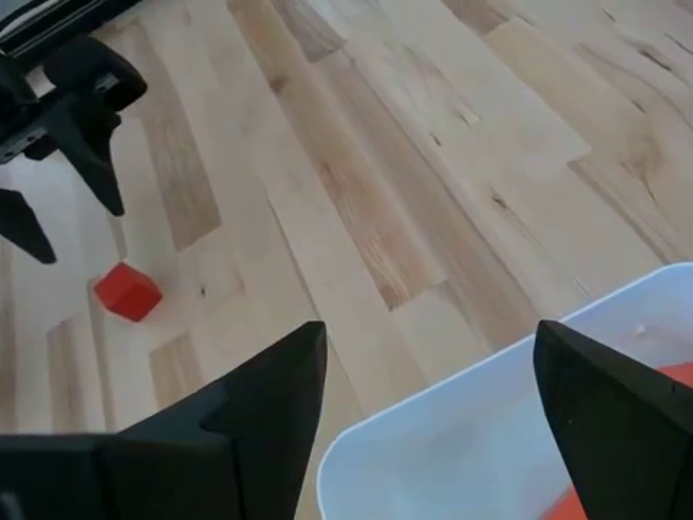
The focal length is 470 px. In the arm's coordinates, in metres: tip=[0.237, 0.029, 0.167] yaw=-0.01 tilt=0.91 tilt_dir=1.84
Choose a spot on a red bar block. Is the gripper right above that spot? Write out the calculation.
Red bar block: pixel (127, 291)
Going straight down, the gripper lands at: (514, 442)
Offset right in the picture ≈ -0.265 m
Offset up in the picture ≈ 0.112 m
Picture right, in the arm's axes = (cos(yaw), sin(yaw)) = (cos(-0.01), sin(-0.01)) = (1.000, -0.010)
Picture up, in the arm's axes = (-sin(yaw), cos(yaw)) = (0.010, 1.000)
Move = offset right * picture right + offset up * picture up = -0.265 * (1.000, -0.010) + 0.112 * (0.010, 1.000) = (-0.264, 0.115) m
New position = tip + move = (0.237, 0.029) + (-0.264, 0.115) = (-0.027, 0.144) m
Length of the move = sqrt((-0.264)^2 + 0.115^2) = 0.288 m
Lined up (within 0.02 m)? 0.288 >= 0.02, so no
